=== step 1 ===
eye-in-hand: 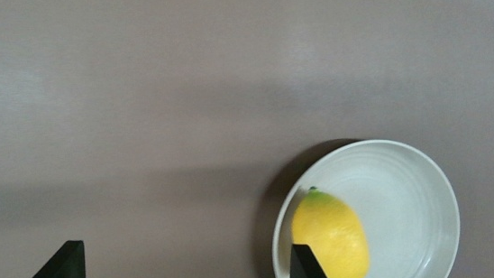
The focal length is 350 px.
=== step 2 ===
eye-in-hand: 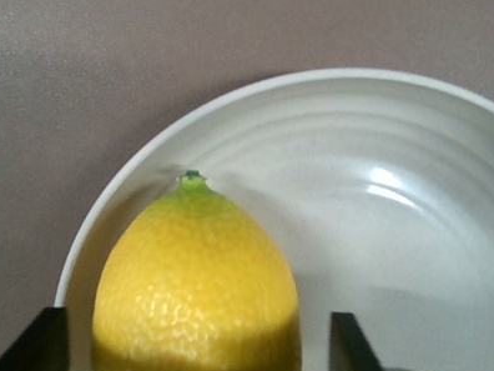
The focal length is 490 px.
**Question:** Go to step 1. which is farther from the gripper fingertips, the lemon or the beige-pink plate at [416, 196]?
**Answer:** beige-pink plate

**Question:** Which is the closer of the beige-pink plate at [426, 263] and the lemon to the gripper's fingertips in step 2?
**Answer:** lemon

